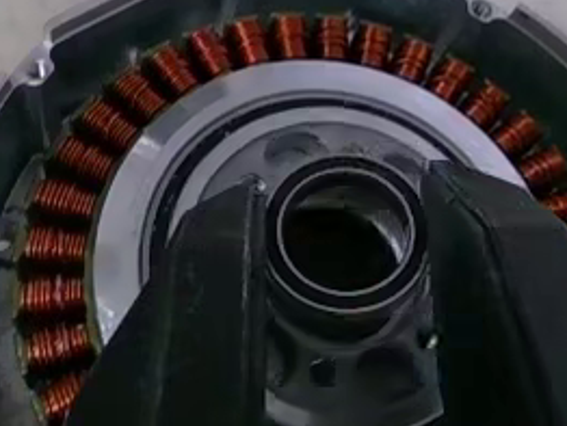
i need the depth for pixel <189, 109>
Report lengths in centimetres. Roughly is fine.
Answer: 11 cm.
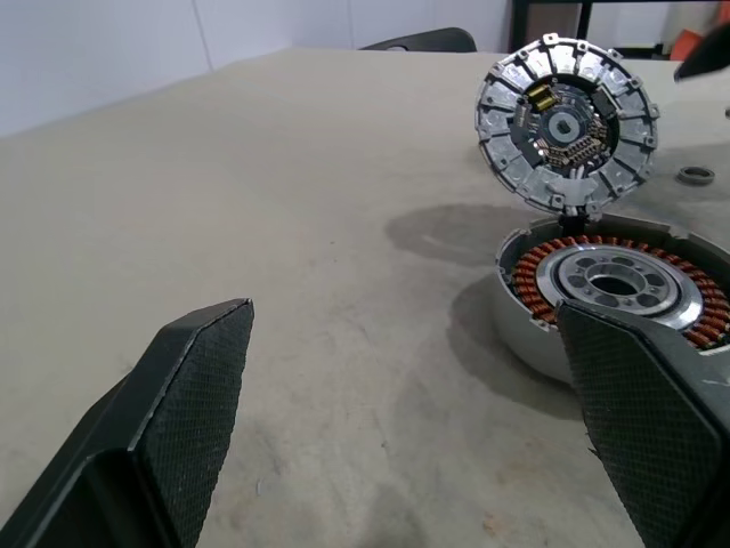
i need the depth for pixel <629, 483>
Report lengths in centimetres. Roughly is fine.
Answer: 7 cm.
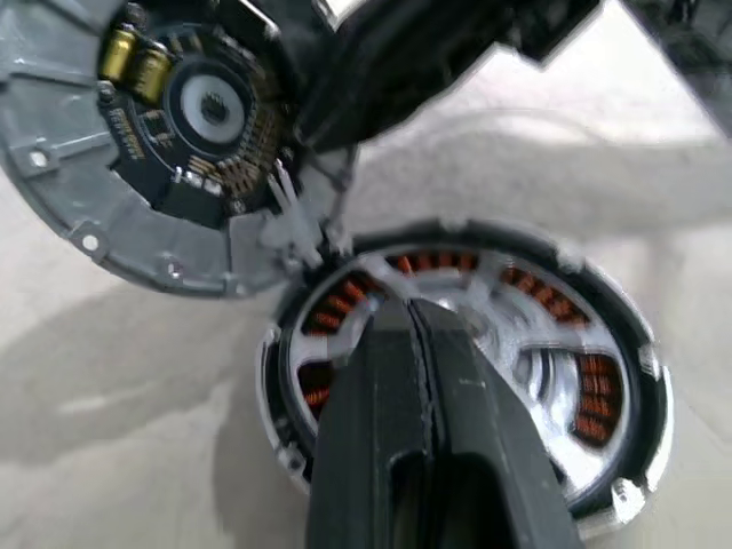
i need the depth for pixel <347, 370>
Report lengths in centimetres. Roughly is fine.
Answer: 8 cm.
